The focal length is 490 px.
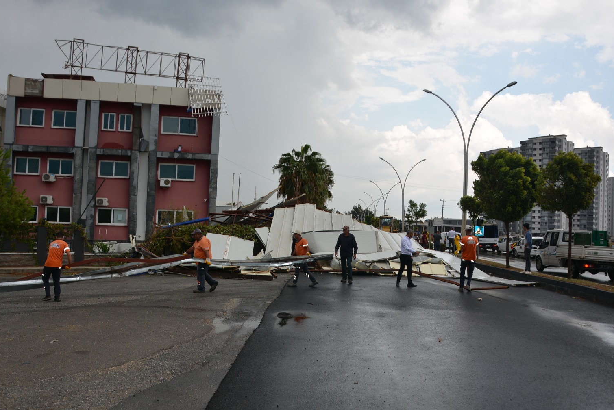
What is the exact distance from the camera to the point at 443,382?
5.25 meters

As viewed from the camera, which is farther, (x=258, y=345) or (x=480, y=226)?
(x=480, y=226)

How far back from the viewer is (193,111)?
30.8m

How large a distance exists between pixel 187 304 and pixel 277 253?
976 centimetres

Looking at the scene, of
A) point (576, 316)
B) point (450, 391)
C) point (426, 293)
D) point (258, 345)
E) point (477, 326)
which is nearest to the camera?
point (450, 391)

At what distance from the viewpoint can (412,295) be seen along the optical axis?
40.5 ft

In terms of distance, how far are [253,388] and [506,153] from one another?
32.2 m

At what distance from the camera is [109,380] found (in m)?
5.15

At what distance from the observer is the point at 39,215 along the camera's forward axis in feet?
99.6

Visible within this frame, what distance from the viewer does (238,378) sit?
5.27m

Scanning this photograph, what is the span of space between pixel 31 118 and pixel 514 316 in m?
30.9

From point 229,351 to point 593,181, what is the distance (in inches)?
599

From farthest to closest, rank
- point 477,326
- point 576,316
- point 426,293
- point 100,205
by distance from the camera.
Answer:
1. point 100,205
2. point 426,293
3. point 576,316
4. point 477,326

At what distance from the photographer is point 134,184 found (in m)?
30.3

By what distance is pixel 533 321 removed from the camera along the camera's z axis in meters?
9.12

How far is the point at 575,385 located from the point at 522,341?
6.89ft

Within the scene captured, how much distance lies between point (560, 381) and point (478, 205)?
38.1m

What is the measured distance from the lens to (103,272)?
13050 mm

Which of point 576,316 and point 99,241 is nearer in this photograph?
point 576,316

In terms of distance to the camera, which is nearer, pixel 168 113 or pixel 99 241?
pixel 99 241

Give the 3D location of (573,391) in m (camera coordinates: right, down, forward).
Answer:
(2.74, 1.92, 5.09)

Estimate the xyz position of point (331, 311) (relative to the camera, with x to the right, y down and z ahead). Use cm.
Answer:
(47, 209, 969)

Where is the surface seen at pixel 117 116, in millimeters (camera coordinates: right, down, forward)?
(-12039, -5634, 31045)
